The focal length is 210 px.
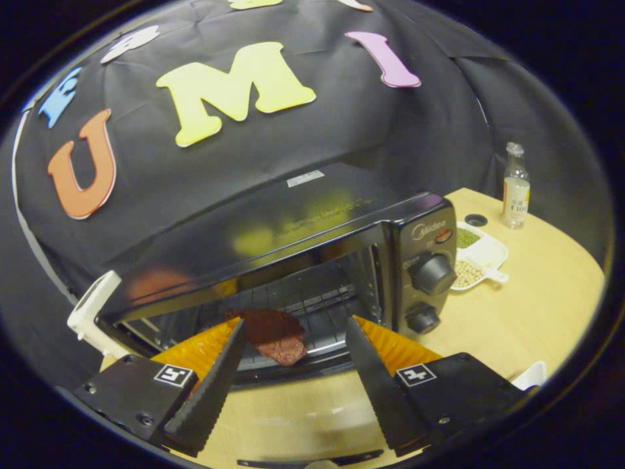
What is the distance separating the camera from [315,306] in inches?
10.01

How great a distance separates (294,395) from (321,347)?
0.276 ft

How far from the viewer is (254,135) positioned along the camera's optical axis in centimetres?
42.5

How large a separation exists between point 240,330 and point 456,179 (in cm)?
80.7

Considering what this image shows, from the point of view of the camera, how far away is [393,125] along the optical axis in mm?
488

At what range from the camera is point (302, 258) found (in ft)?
0.361

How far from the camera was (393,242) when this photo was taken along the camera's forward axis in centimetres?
11.5

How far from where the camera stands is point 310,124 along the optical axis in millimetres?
445

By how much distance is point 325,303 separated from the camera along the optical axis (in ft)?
0.832

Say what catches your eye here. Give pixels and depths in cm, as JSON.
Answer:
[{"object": "toaster oven", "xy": [293, 262], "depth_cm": 10.9}, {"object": "food", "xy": [275, 335], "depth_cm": 19.0}]

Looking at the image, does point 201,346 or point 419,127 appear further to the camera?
point 419,127

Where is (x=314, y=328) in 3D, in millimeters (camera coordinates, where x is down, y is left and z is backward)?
(125, -4, -225)

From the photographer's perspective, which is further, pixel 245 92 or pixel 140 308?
pixel 245 92

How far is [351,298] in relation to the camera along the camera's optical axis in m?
0.248

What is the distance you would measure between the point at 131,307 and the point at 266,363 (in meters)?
0.160

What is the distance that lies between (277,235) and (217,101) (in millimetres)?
477

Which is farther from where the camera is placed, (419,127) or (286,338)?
(419,127)

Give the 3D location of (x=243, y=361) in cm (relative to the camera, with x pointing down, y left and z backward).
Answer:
(17.0, 7.8, -19.6)
